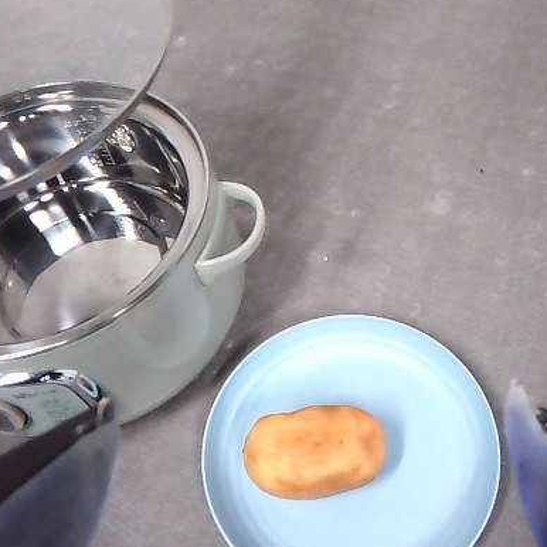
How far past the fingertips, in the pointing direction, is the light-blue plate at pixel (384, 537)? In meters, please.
~0.214 meters.
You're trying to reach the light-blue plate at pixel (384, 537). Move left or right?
Right.
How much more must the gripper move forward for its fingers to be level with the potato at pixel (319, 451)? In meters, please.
~0.220 meters.
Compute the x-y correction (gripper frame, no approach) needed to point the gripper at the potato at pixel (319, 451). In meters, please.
Right by 0.003 meters, down by 0.163 meters.
